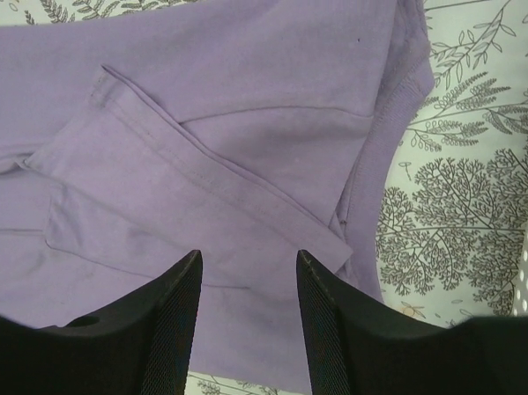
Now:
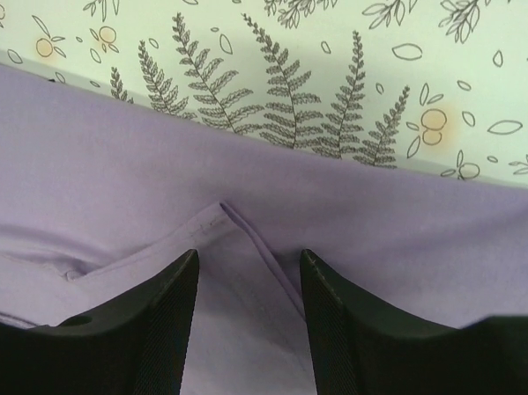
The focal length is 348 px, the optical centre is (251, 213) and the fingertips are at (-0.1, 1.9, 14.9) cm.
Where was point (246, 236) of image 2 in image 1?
[128, 88]
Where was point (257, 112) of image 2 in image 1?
[116, 5]
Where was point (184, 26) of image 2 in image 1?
out of view
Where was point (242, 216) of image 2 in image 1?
[121, 74]
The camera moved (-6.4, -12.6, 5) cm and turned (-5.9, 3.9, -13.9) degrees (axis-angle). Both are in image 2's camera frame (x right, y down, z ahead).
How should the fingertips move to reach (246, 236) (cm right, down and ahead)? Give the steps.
Match in image 1: (128, 88)
Lens distortion: small
With the camera's turn undone = (128, 88) rotated by (5.9, -3.9, 13.9) degrees = (135, 11)
Disparity in y = 11 - 236 = -225 px
Pixels from centre = 11 - 213 = -202 px
Depth = (focal length * move down - pixels from centre * move ahead) / disparity = (348 * (-12.6) - (-202) * 5) / (-225) = (-4384.8 - (-1010)) / (-225) = -3374.8 / (-225) = 15.0 cm
Right of the camera = (x - centre x) * depth / focal length = (246 - 251) * 15.0 / 348 = -0.2 cm
Down from the camera = (y - centre y) * depth / focal length = (236 - 213) * 15.0 / 348 = 1.0 cm
Offset = (right, down, depth) - fingertips = (-0.2, 1.0, 15.0) - (-0.1, 1.9, 14.9) = (-0.1, -0.9, 0.1) cm
Would the fingertips close on that exact spot? maybe
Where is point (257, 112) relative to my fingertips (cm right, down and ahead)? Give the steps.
Match in image 1: (116, 5)
Lens distortion: small
With the camera's turn undone = (116, 5) rotated by (5.9, -3.9, 13.9) degrees = (141, -86)
Disparity in y = -86 - 112 = -198 px
Pixels from centre = -86 - 213 = -299 px
Depth = (focal length * move down - pixels from centre * move ahead) / disparity = (348 * (-12.6) - (-299) * 5) / (-198) = (-4384.8 - (-1495)) / (-198) = -2889.8 / (-198) = 14.6 cm
Right of the camera = (x - centre x) * depth / focal length = (257 - 251) * 14.6 / 348 = 0.3 cm
Down from the camera = (y - centre y) * depth / focal length = (112 - 213) * 14.6 / 348 = -4.2 cm
Offset = (right, down, depth) - fingertips = (0.3, -4.2, 14.6) - (-0.1, 1.9, 14.9) = (0.4, -6.1, -0.3) cm
Would the fingertips close on that exact spot? no
